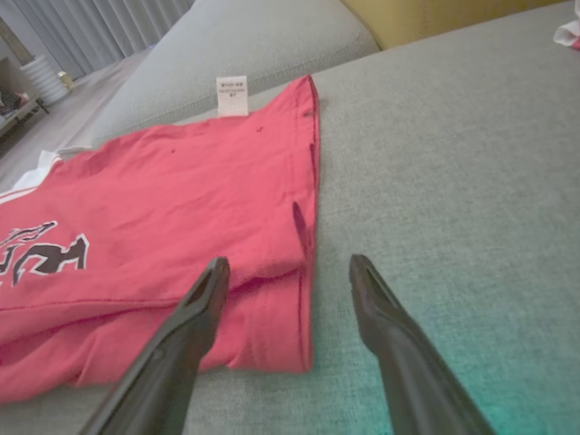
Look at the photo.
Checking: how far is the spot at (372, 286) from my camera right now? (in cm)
9.0 cm
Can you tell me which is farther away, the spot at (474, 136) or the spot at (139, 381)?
the spot at (474, 136)
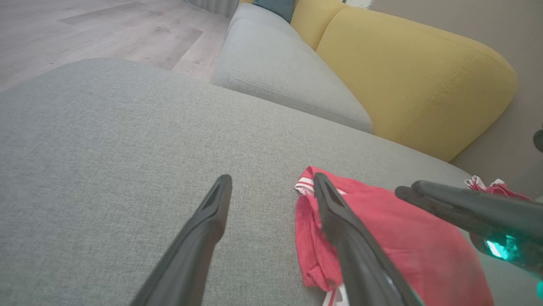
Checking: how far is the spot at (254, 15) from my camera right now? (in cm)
155.6 cm
